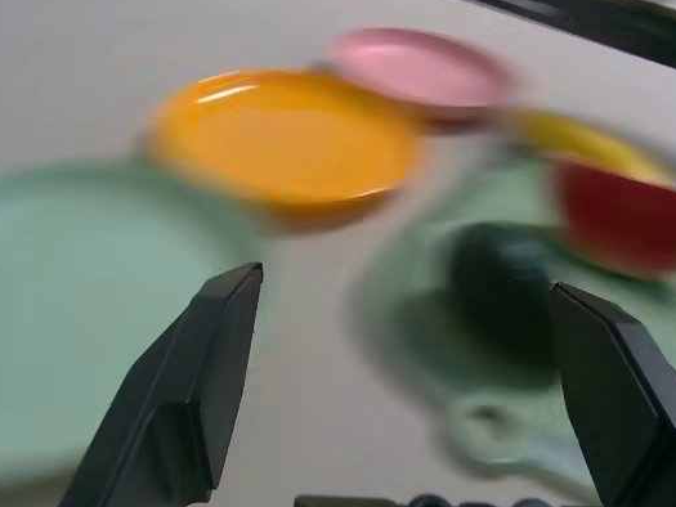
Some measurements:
> What is the distance between the camera and pixel 35,90? Answer in cm.
41.8cm
> Determine the distance from pixel 442,396 to pixel 271,312. Answer in cm.
10.0cm
> Could you estimate how far pixel 119,76 is from the camera? Answer in cm.
44.9cm
